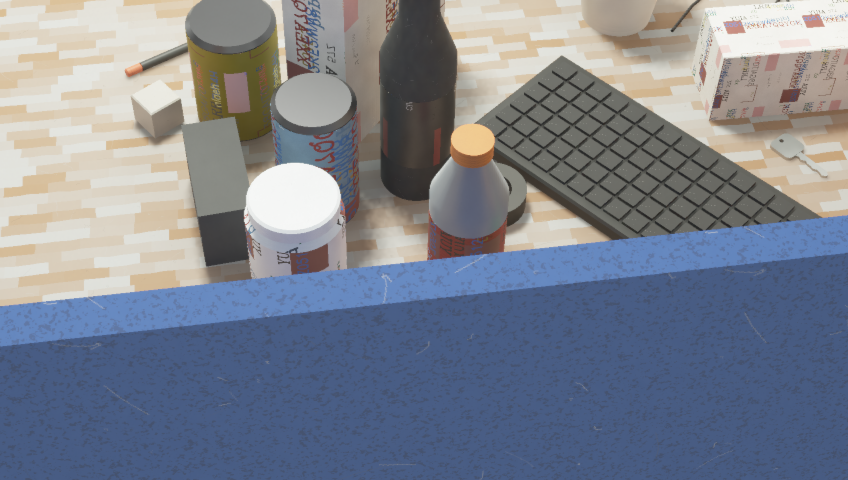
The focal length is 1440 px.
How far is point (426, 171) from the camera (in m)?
1.167
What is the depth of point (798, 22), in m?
1.229
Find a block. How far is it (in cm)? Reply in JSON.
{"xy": [218, 188], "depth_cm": 111.7}
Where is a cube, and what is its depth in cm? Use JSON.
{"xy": [157, 108], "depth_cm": 121.4}
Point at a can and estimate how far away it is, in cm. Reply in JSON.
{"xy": [234, 62], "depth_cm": 115.7}
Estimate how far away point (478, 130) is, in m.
0.998
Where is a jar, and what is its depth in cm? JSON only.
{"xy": [294, 222], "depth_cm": 102.3}
